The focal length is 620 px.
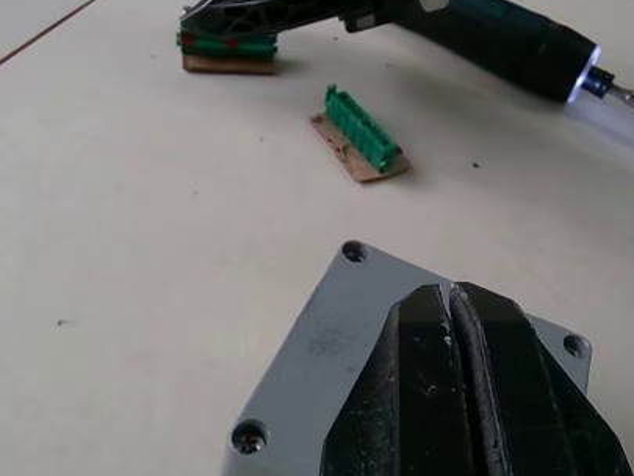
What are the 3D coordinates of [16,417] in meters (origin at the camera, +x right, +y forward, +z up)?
(-0.086, 0.186, -0.052)

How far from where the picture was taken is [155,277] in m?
0.225

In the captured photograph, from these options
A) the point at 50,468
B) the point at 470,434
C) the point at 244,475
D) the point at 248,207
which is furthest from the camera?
the point at 248,207

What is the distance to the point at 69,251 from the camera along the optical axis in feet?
0.746

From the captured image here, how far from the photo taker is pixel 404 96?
1.062 feet

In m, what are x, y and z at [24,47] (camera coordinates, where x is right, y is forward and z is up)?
(-0.133, 0.300, 0.087)

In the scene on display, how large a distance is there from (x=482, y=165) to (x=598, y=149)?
0.078m

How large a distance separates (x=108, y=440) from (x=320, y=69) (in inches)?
8.40

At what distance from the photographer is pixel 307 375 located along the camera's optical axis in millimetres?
146

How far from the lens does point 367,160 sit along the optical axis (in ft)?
0.916

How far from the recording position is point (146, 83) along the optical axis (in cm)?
29.6

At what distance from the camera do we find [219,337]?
0.213 metres

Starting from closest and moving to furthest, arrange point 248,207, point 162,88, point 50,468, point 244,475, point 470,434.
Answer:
point 470,434 < point 244,475 < point 50,468 < point 248,207 < point 162,88

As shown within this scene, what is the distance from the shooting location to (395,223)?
0.262m

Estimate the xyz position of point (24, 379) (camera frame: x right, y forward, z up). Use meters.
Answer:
(-0.087, 0.194, -0.043)

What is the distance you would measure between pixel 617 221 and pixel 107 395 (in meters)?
0.235

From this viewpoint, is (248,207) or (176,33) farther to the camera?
(176,33)

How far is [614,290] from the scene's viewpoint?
254 millimetres

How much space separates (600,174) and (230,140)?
0.187 metres

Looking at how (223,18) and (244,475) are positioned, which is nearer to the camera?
(244,475)

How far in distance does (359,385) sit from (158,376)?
14.1cm

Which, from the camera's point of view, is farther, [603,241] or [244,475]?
[603,241]

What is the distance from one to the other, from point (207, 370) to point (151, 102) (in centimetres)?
13.9
